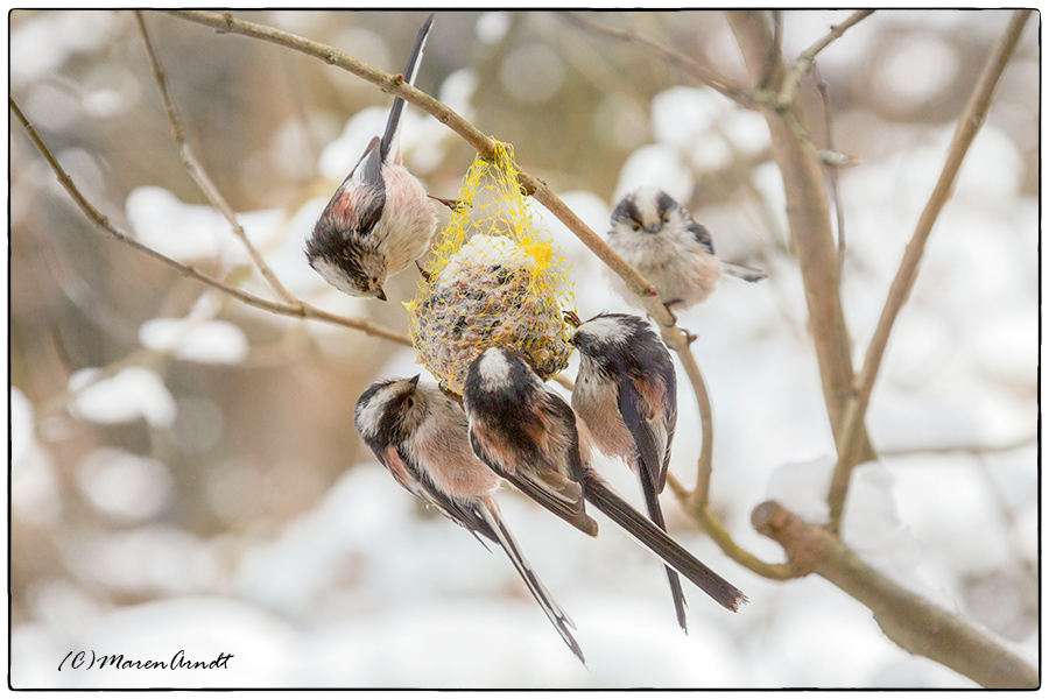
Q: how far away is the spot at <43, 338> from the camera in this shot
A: 49.6 centimeters
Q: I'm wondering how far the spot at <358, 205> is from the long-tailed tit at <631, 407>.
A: 14.7 centimeters
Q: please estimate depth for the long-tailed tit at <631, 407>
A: 33.4 centimeters
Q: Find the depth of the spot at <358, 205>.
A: 36.9 centimeters
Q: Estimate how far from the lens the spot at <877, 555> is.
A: 50.0 centimeters
